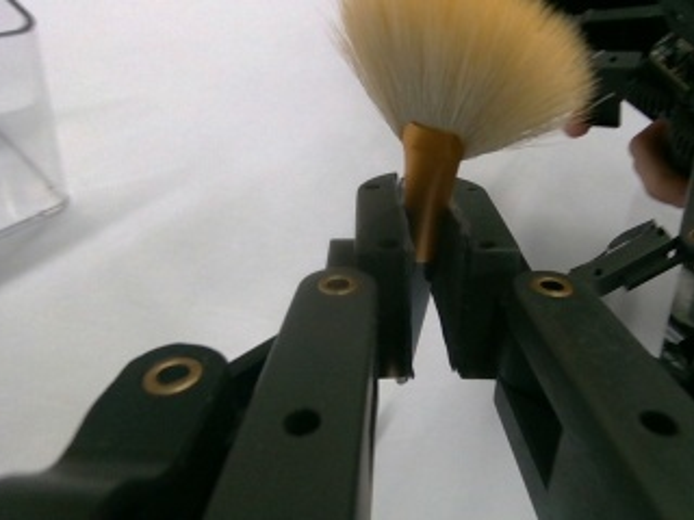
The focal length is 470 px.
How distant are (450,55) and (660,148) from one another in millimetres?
190

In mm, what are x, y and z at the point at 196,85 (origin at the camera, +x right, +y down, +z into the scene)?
(-87, -101, 282)

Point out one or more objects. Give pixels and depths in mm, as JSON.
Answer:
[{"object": "makeup brush", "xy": [467, 66], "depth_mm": 81}]

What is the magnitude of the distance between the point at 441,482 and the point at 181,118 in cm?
22.7

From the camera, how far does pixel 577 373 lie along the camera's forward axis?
5.9 centimetres

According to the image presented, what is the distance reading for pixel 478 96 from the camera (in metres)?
0.084

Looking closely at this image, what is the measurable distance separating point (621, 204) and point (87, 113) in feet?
1.234

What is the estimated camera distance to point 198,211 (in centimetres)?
23.6

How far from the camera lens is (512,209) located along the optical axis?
12.49 inches

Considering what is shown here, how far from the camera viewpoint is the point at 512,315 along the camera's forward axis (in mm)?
78

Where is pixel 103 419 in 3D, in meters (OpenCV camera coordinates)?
(-0.029, 0.019, 0.059)

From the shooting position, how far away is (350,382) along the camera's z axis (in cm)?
6.1

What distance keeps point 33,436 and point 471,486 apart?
16.9 cm

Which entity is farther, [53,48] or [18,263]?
[53,48]

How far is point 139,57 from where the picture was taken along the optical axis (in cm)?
28.0

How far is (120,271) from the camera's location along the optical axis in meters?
0.207

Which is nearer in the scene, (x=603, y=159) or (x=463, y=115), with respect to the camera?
(x=463, y=115)

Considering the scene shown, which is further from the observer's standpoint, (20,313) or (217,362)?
(20,313)
